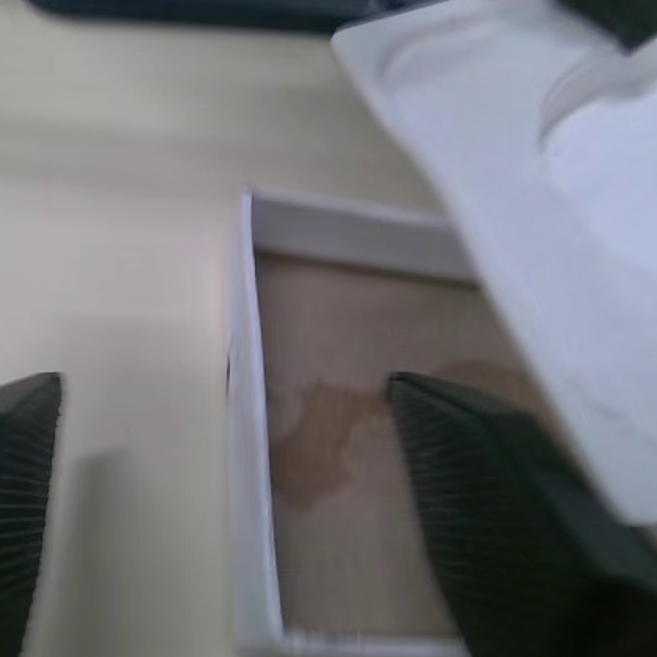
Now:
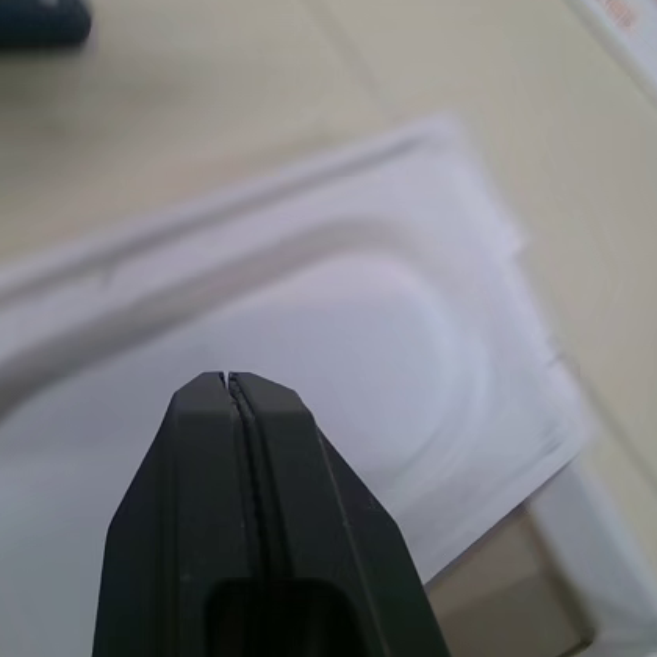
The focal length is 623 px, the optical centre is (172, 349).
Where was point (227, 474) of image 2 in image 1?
on the gripper
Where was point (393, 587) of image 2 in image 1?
on the gripper
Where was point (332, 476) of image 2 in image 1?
on the gripper
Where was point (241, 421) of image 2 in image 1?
on the gripper
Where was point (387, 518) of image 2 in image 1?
on the gripper
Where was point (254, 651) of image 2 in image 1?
on the gripper
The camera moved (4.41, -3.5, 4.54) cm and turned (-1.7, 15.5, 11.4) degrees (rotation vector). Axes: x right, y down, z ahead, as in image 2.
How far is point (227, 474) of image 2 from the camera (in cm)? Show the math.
Same point in image 1: it moves with the camera, so can't triangulate
Estimated depth ~ 6.7 cm
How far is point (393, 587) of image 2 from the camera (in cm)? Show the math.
Same point in image 1: it moves with the camera, so can't triangulate
Estimated depth ~ 5.9 cm
